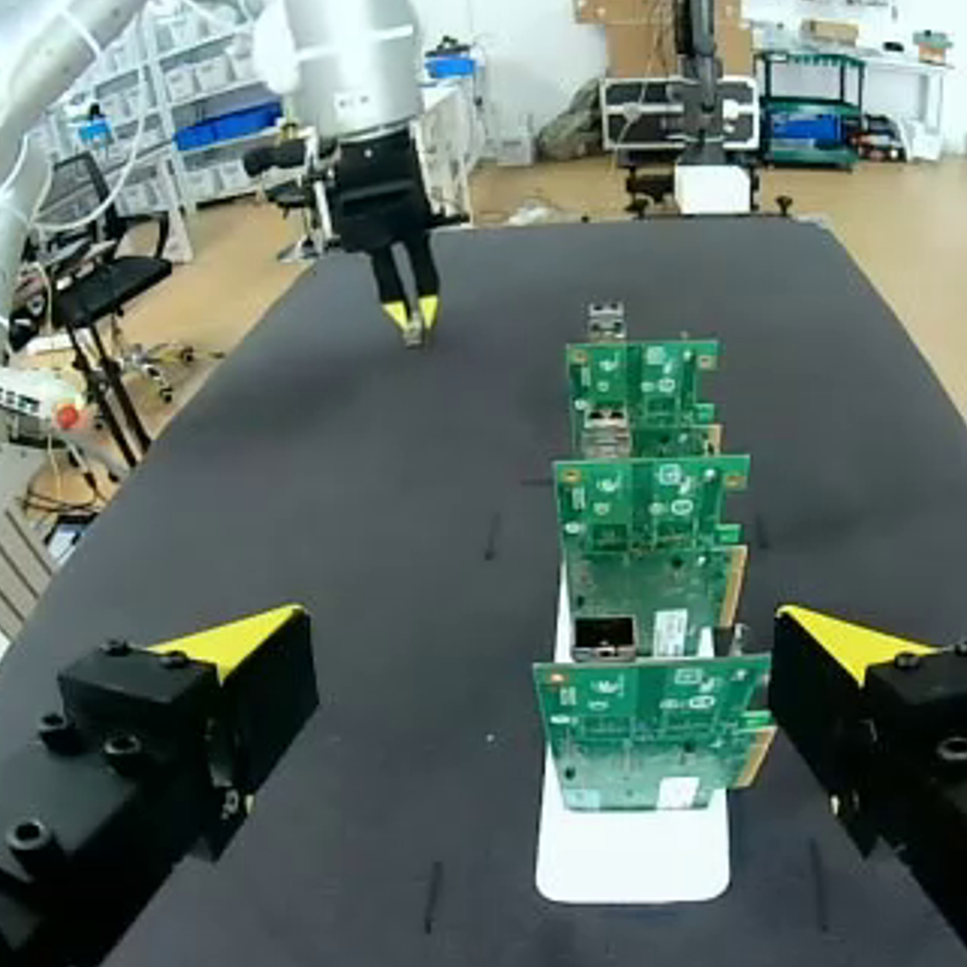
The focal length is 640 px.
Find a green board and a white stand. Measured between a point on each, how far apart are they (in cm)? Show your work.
Green board: at (637, 504), depth ≈ 21.6 cm
White stand: at (594, 854), depth ≈ 21.3 cm
Offset in the image plane ≈ 15.3 cm
Depth offset = 21.6 - 21.3 = 0.3 cm
Straight-line distance = √(offset in the image plane² + depth offset²) = √(15.3² + 0.3²) = 15.3 cm
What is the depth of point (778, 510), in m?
0.377
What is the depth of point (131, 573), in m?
0.359
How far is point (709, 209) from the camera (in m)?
2.315
